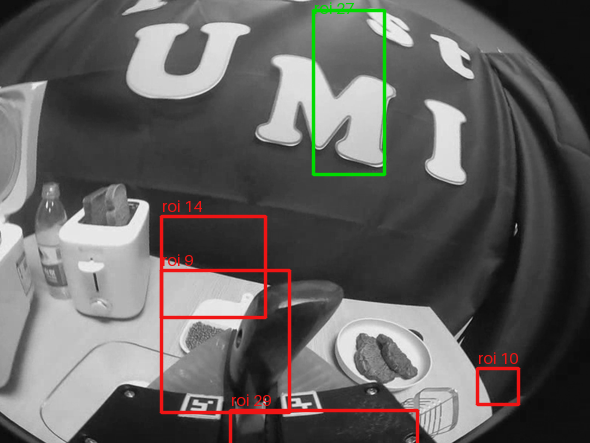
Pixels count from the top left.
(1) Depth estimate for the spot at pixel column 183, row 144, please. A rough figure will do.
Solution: 506 mm
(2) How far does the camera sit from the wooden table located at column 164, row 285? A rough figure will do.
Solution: 400 mm
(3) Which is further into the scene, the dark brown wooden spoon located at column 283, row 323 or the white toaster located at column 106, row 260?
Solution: the white toaster
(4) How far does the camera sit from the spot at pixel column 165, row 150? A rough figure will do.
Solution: 500 mm
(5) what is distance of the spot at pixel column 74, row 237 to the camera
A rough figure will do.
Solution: 209 mm
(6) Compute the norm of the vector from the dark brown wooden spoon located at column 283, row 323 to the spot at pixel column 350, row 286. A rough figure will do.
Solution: 644 mm
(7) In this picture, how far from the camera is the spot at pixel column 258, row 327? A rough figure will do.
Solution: 66 mm
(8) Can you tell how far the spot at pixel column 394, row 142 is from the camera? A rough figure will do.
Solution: 596 mm
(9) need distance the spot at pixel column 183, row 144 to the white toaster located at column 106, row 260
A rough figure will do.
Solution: 385 mm
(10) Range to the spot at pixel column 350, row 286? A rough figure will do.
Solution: 662 mm
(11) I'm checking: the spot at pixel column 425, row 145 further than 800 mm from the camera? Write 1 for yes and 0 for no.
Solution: 0
